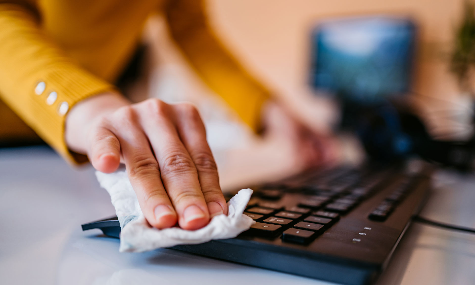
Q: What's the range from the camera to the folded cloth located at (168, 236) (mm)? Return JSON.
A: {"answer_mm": 280}
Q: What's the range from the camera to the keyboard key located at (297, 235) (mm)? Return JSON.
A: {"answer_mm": 285}
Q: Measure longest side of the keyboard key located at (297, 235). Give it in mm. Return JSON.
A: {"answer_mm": 21}
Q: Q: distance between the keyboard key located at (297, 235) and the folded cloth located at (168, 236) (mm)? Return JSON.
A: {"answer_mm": 83}
